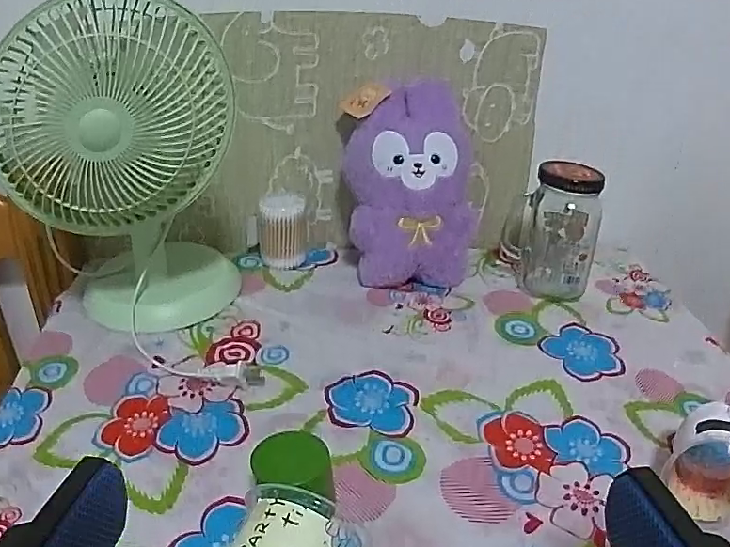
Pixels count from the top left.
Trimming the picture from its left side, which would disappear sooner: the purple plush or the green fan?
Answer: The green fan.
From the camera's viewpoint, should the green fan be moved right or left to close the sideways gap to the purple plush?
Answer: Right.
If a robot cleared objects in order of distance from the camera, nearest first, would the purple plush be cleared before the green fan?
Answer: No.
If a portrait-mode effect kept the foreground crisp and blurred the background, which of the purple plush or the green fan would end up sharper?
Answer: The green fan.
